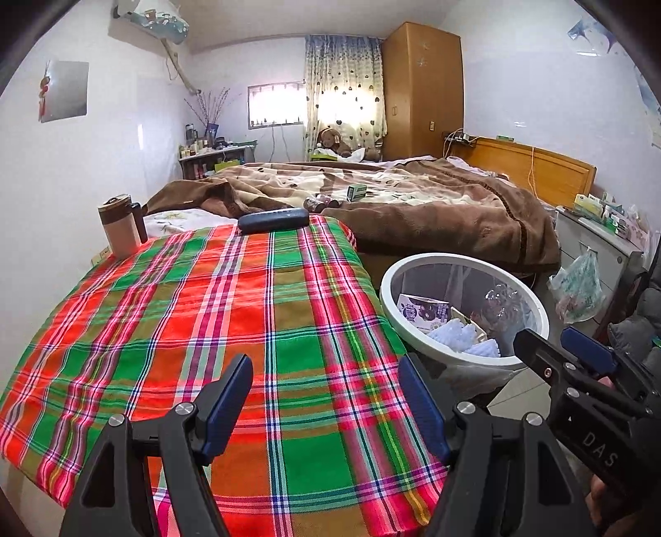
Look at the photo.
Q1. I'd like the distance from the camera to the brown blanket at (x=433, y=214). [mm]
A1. Around 746 millimeters.

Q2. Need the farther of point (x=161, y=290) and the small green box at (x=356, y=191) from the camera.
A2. The small green box at (x=356, y=191) lies farther out.

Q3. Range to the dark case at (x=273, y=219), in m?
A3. About 0.488 meters from the camera.

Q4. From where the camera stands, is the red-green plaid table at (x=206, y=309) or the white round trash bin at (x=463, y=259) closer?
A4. The red-green plaid table, it seems.

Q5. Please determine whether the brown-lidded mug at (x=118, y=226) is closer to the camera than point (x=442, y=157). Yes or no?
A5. yes

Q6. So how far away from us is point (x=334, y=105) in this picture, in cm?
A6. It's 234.8 centimeters away.

